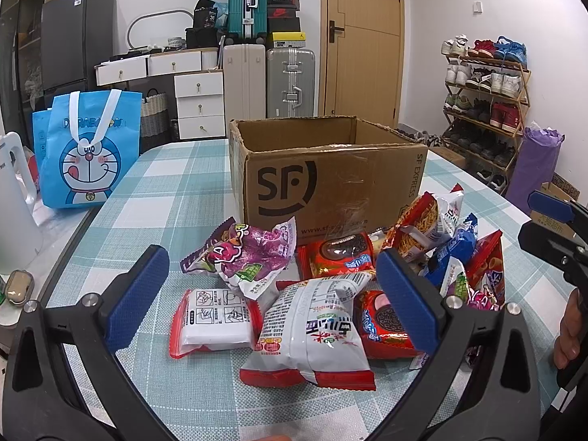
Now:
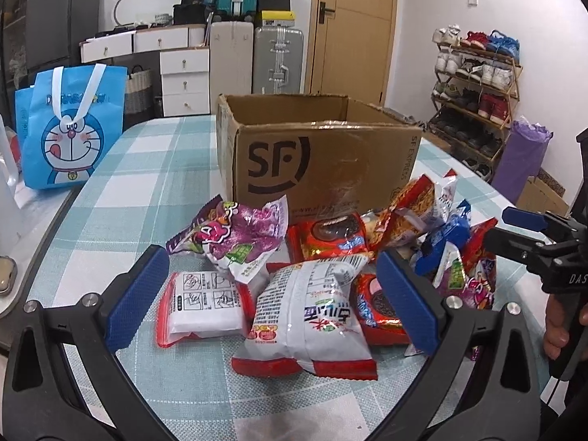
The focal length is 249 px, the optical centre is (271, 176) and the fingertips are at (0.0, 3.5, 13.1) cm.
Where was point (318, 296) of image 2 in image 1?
[320, 311]
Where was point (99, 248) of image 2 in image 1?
[116, 266]
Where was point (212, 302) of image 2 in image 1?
[223, 317]
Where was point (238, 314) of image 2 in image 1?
[247, 328]
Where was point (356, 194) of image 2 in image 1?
[365, 213]
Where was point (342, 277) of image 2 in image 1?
[344, 294]
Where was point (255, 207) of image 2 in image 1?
[265, 228]
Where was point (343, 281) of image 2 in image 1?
[345, 297]
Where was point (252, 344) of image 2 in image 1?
[258, 355]
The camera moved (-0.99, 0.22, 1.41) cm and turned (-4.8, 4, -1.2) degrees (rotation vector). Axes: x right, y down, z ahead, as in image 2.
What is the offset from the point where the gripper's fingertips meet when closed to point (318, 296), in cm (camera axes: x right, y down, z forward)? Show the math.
In image 1: (320, 311)
Lens distortion: large, but it mostly cancels out here
With the camera's turn undone = (320, 311) rotated by (4.8, -4, 1.2) degrees = (298, 285)
Disparity in x = 298 - 318 = -20 px
Pixels from centre = 298 - 271 = 27 px
Depth = (focal length · move right - pixels from centre · move ahead) / disparity = (249 · (-0.99) - 27 · 1.41) / (-20) = (-246.51 - 38.07) / (-20) = -284.58 / (-20) = 14.2 cm
Right of the camera ≈ 2.9 cm
Down from the camera ≈ 7.6 cm
Offset = (right, down, depth) - fingertips = (2.9, 7.6, 14.2) - (0.0, 3.5, 13.1) = (2.9, 4.1, 1.1) cm
If I closed now, would that point be between the fingertips? no
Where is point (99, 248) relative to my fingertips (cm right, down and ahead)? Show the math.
In image 1: (116, 266)
Lens distortion: too large to triangulate
Estimated depth ≈ 25.5 cm
Right of the camera ≈ -22.4 cm
Down from the camera ≈ 9.4 cm
Offset = (right, down, depth) - fingertips = (-22.4, 9.4, 25.5) - (0.0, 3.5, 13.1) = (-22.4, 5.9, 12.4) cm
If I closed now, would that point be between the fingertips? no
